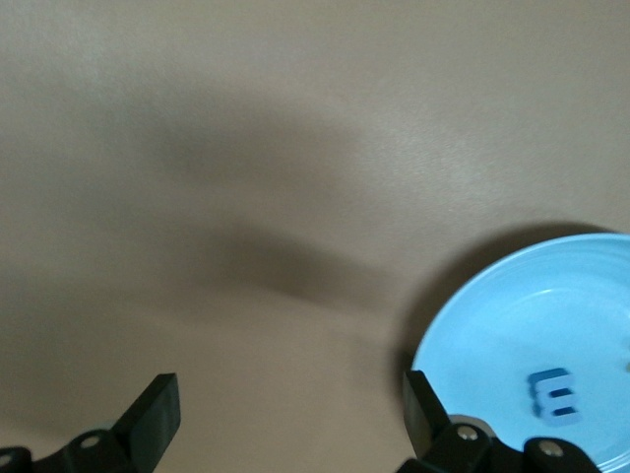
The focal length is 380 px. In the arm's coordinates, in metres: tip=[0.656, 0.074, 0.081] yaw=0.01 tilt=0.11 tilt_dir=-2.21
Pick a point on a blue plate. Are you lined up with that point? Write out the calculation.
Blue plate: at (524, 354)
Where the gripper would land: (307, 304)
Error right in the picture ≈ 0.138 m
Error up in the picture ≈ -0.031 m
Picture right, in the arm's axes = (cos(yaw), sin(yaw)) = (cos(0.01), sin(0.01)) = (1.000, 0.010)
Picture up, in the arm's axes = (-sin(yaw), cos(yaw)) = (-0.010, 1.000)
Move = error right × picture right + error up × picture up = 0.138 × (1.000, 0.010) + (-0.031) × (-0.010, 1.000) = (0.138, -0.030) m
New position = tip + move = (0.656, 0.074) + (0.138, -0.030) = (0.794, 0.044) m
Distance to move = √(0.138² + (-0.030)²) = 0.141 m
Lined up (within 0.02 m)? 0.141 ≥ 0.02, so no
